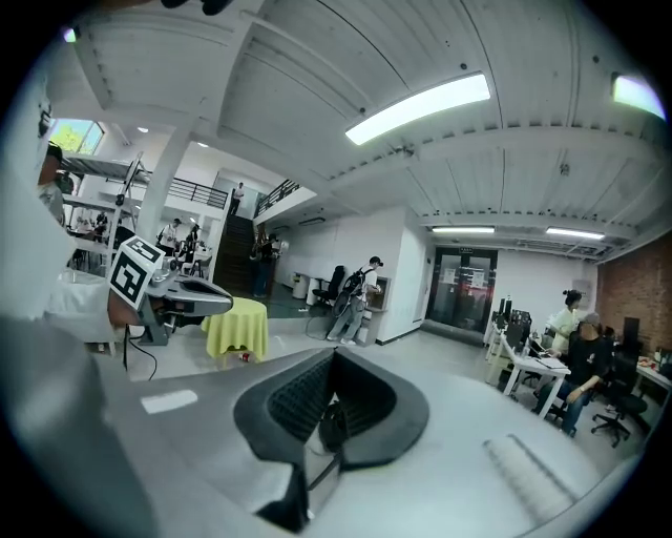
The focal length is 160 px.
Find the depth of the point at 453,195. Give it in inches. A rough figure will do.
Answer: around 87 in
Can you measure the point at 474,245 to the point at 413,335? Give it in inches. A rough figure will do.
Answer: around 111 in
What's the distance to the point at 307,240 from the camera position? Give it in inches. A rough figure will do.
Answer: around 206 in
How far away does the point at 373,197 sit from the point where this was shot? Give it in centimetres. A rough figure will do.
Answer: around 297 cm
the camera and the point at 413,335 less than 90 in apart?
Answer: no
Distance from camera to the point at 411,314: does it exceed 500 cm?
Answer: no
